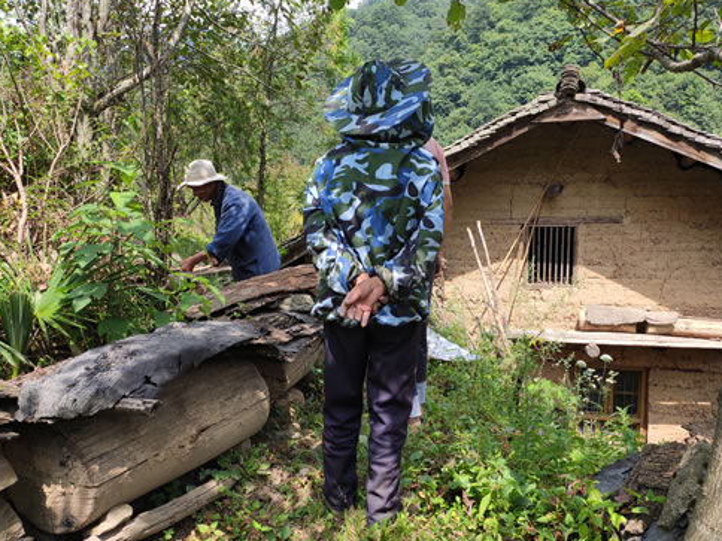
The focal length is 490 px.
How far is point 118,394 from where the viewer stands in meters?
2.18

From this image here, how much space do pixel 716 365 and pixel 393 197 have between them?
26.8 ft

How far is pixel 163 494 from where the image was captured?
273 cm

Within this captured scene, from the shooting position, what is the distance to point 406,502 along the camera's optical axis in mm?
2614

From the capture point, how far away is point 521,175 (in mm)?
8516

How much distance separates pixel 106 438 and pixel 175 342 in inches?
21.3

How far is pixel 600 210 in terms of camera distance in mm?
8167

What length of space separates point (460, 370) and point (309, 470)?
2.29 m

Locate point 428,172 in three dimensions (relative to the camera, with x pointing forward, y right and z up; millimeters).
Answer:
(2284, 322, 464)

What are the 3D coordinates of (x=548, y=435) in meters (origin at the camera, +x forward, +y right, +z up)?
(3.12, 1.21, -1.07)

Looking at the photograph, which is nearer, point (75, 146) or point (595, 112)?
point (75, 146)

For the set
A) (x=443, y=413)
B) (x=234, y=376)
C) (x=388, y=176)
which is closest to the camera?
(x=388, y=176)

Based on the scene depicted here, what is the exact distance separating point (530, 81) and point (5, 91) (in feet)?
191

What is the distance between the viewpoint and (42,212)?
11.3 feet

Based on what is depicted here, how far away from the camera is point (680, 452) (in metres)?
2.47

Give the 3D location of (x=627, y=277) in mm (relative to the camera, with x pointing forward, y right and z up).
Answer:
(8063, 4495, -126)

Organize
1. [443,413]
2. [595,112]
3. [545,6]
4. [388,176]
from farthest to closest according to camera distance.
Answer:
1. [545,6]
2. [595,112]
3. [443,413]
4. [388,176]

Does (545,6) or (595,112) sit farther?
(545,6)

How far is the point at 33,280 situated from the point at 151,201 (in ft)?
3.06

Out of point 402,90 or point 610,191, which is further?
point 610,191

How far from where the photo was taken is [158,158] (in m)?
3.51

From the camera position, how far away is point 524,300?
8.60m

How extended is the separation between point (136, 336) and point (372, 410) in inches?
54.3
